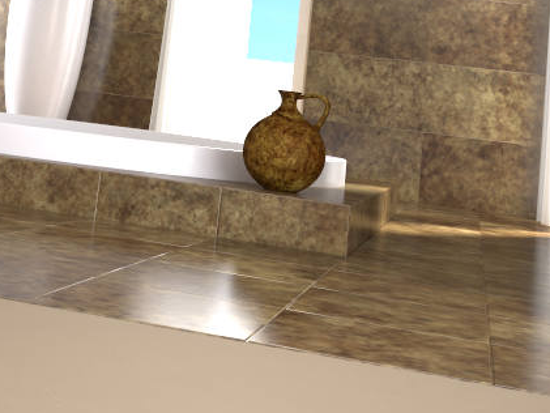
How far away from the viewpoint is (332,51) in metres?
6.22

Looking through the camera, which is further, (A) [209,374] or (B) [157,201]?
(B) [157,201]

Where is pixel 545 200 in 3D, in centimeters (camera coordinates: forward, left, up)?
(523, -116, 4)

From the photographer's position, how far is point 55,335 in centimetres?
158

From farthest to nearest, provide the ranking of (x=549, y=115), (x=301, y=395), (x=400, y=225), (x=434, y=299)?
(x=549, y=115), (x=400, y=225), (x=434, y=299), (x=301, y=395)

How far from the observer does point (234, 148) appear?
4.88 meters

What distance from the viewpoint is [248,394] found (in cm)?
141

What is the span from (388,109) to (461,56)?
0.47 metres

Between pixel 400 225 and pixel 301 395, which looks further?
pixel 400 225

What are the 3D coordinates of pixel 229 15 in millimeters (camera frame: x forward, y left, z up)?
(6281, 241, 1014)

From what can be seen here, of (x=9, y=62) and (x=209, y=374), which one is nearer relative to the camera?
(x=209, y=374)

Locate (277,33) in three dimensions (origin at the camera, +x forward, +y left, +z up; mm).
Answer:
(22034, -89, 3204)

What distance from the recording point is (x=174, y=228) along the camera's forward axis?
3.11 m

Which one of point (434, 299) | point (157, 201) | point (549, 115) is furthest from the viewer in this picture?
point (549, 115)

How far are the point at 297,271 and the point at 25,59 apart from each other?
3836mm

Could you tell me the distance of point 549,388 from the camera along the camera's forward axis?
169cm

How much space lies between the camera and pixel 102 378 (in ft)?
4.53

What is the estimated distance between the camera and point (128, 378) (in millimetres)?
1399

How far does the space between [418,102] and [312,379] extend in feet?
15.5

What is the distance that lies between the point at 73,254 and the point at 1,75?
4413mm

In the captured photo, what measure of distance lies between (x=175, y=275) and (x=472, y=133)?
4.07 metres

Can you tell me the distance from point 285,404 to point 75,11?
4987 millimetres

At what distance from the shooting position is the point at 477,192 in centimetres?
614
